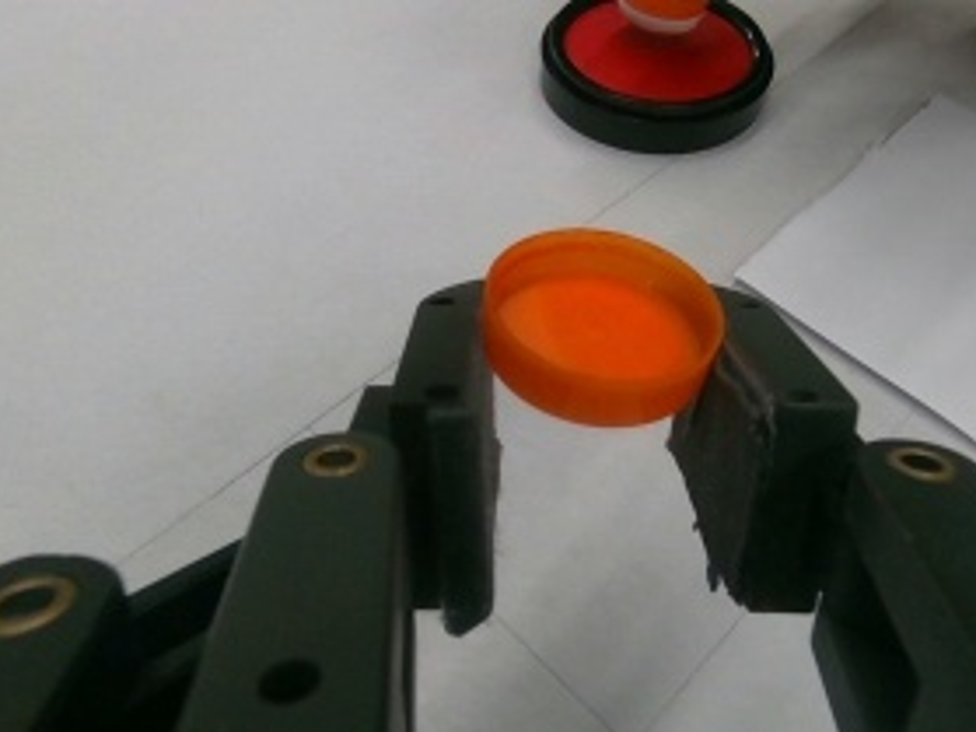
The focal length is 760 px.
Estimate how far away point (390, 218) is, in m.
0.199
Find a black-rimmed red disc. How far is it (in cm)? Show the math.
Location: (652, 92)
Edge pixels: (543, 77), (767, 77)
Span in the image = 767 - 543 = 224 px
True span ≈ 6.5 cm
Distance = focal length * true span / span in the image = 760 * 6.5 / 224 = 22.1 cm
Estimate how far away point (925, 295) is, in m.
0.190
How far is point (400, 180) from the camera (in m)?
0.207
